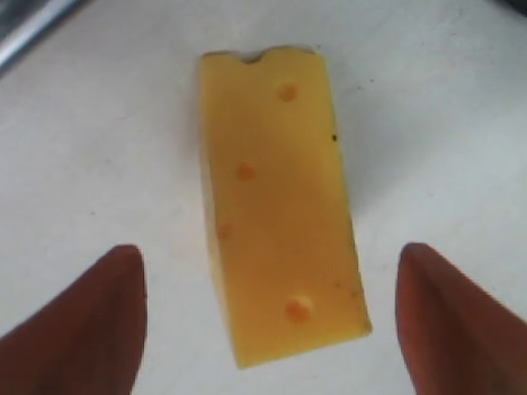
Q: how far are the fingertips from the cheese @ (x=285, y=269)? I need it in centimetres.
0.5 cm
